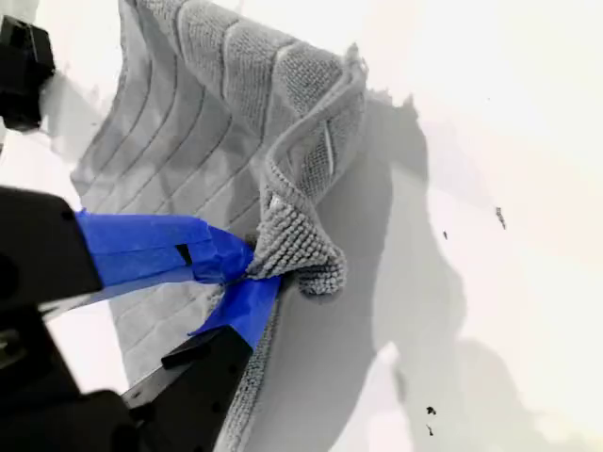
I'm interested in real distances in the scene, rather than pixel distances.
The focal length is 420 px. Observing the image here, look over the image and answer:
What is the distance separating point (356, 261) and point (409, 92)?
0.256 feet

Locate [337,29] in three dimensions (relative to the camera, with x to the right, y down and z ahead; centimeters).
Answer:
(1.6, -9.5, 20.8)

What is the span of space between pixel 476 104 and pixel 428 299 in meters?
0.080

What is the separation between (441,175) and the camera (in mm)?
174

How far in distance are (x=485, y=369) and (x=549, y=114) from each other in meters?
0.096

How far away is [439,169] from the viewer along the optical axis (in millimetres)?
175

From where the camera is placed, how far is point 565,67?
14.7 centimetres

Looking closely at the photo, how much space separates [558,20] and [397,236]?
0.098 metres

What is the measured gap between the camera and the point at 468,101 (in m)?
0.168

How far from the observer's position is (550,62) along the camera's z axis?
15.0 centimetres

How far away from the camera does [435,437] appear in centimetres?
17.3

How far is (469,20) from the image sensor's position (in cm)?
16.9

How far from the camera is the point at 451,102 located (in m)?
0.172

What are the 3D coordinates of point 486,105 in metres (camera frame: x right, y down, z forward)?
(0.069, -0.046, 0.163)

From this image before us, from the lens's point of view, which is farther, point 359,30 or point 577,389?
point 359,30

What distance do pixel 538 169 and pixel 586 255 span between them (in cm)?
3.3

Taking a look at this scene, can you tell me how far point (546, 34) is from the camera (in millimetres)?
151

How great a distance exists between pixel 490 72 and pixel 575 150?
0.043 meters

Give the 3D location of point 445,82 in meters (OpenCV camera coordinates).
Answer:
(0.057, -0.058, 0.174)
